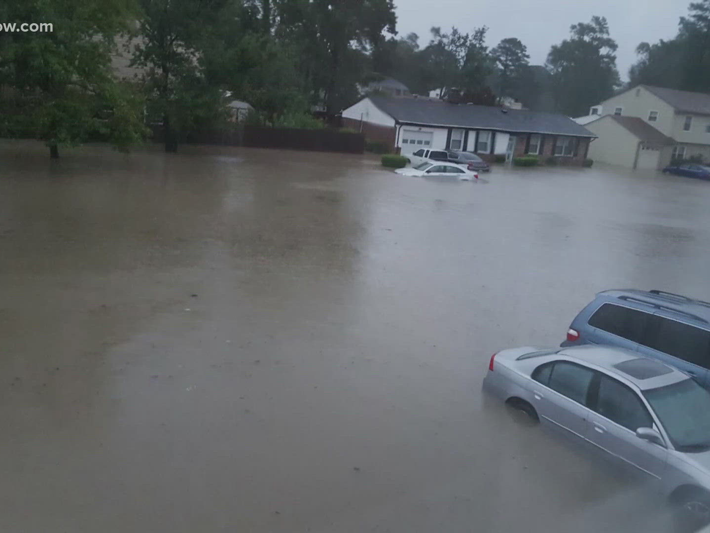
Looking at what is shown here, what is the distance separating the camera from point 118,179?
20.6m

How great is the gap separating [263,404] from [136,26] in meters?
24.2

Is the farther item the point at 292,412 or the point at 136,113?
the point at 136,113

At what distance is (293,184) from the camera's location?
22696 millimetres

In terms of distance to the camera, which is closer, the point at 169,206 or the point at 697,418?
the point at 697,418

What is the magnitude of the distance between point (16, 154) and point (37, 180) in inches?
258

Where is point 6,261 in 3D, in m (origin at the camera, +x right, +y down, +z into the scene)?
(-5.24, -0.08, 10.43)

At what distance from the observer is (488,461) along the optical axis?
508 centimetres

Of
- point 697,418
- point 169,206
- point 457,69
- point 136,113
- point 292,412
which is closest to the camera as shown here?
point 697,418

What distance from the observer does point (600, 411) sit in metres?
5.22

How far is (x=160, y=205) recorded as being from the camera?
1680cm

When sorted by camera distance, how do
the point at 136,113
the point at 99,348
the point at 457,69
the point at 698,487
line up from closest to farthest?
the point at 698,487 → the point at 99,348 → the point at 457,69 → the point at 136,113

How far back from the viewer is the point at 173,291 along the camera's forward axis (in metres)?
9.60

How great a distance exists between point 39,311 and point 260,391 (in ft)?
11.6

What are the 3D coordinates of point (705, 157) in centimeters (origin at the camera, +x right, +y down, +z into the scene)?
(438, -137, 835)

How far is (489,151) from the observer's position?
3254 centimetres

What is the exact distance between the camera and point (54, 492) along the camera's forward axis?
4.48 m

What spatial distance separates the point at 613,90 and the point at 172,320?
588cm

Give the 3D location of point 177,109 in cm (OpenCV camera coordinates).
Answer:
(-734, -651, 2848)

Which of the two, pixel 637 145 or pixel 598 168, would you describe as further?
pixel 598 168

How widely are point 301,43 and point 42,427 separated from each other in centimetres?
4078

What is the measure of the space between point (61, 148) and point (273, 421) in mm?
20434

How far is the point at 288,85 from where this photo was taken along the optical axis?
33010 mm
